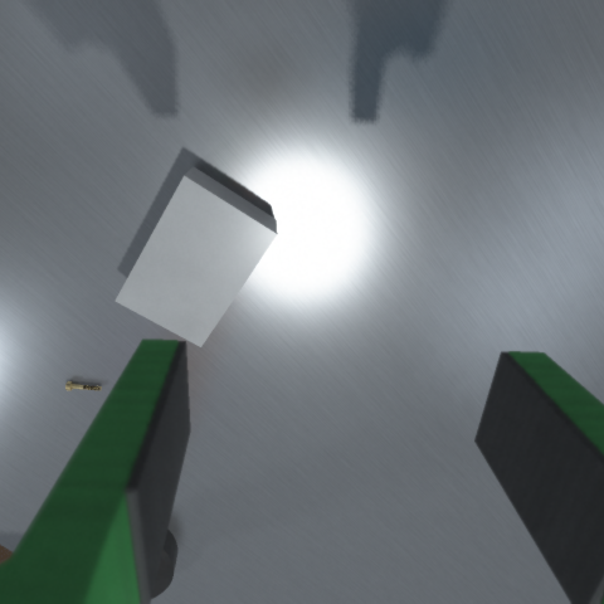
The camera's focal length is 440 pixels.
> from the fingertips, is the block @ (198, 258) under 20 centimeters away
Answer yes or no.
yes
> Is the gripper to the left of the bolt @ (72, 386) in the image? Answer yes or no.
no
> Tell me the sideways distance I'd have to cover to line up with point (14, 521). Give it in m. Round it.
left: 0.21 meters
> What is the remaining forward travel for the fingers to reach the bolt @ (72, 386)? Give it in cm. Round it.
15 centimeters
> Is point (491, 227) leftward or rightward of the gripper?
right
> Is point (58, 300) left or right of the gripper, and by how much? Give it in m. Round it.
left: 0.14 meters
